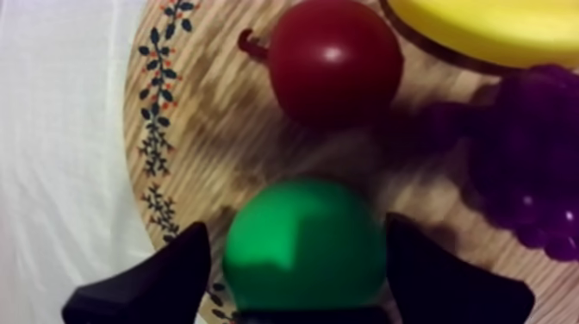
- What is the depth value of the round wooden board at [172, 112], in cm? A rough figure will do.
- about 17 cm
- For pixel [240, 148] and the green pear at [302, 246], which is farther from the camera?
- pixel [240, 148]
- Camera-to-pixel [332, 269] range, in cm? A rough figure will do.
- about 10 cm
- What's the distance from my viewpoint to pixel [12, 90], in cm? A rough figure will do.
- about 24 cm
